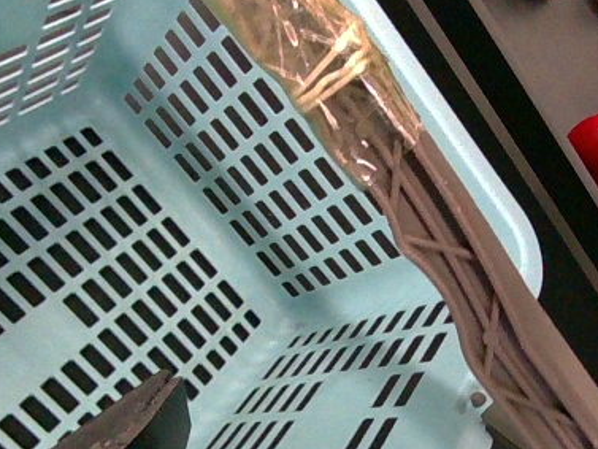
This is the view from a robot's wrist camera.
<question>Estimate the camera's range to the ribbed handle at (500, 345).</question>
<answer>Close to 11.4 centimeters.</answer>
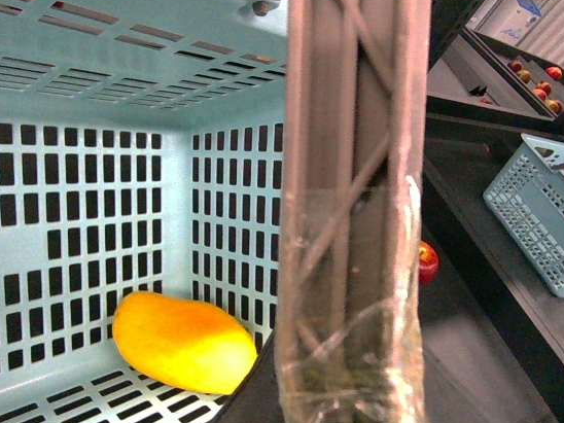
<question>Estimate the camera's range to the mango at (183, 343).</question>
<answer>Close to 29.5 centimeters.</answer>
